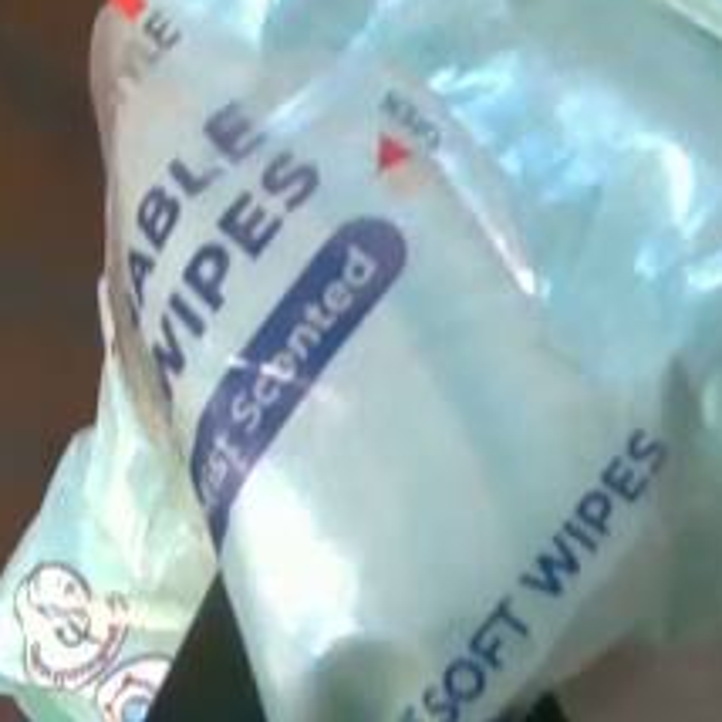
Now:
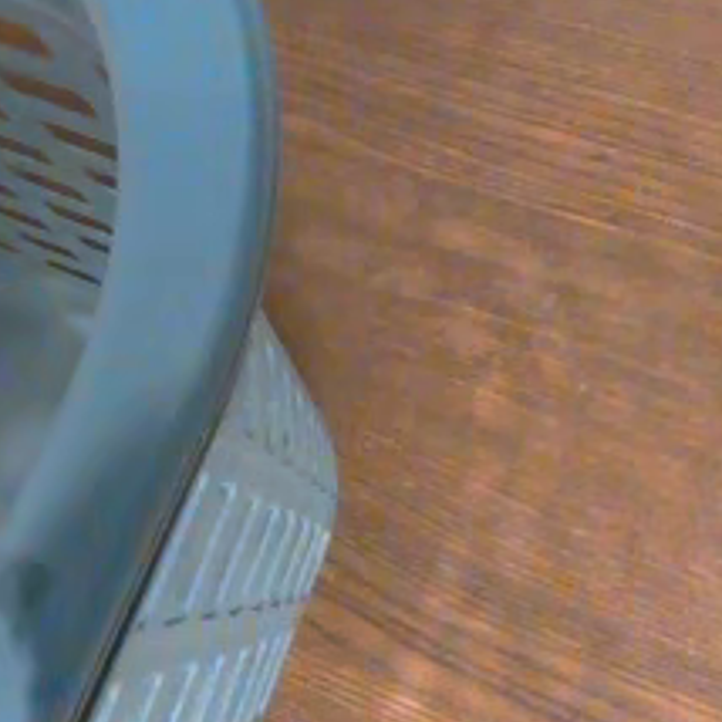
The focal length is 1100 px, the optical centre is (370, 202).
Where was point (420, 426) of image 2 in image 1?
out of view
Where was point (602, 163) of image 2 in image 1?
out of view
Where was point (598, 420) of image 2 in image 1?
out of view
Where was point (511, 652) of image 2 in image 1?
out of view
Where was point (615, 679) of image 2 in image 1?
out of view
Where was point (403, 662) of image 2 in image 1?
out of view
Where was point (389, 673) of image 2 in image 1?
out of view
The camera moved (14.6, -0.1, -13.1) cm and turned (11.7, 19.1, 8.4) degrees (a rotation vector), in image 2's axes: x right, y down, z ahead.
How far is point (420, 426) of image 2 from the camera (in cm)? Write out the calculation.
Match in image 1: out of view, so can't triangulate
Depth ≈ 39.5 cm
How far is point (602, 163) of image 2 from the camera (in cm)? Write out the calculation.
Match in image 1: out of view, so can't triangulate
Depth ≈ 41.6 cm
